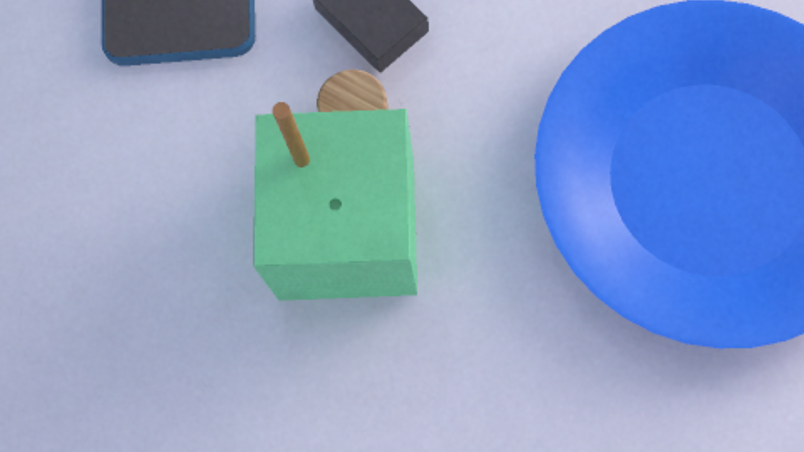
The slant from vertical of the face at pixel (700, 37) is 60 degrees.
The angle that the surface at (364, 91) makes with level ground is 0 degrees.
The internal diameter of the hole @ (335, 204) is 0.5 centimeters.
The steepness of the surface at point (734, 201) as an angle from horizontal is 0 degrees.
